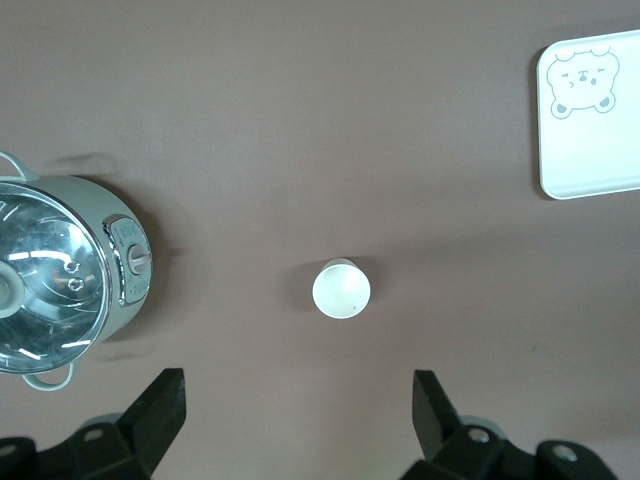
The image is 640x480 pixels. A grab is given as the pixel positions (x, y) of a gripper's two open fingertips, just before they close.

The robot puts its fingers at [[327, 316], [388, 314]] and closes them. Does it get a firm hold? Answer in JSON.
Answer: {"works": false, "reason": "slips"}

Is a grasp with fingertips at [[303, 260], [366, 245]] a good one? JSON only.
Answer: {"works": false, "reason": "slips"}

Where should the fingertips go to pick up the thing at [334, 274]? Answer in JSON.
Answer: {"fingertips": [[308, 290], [371, 280]]}

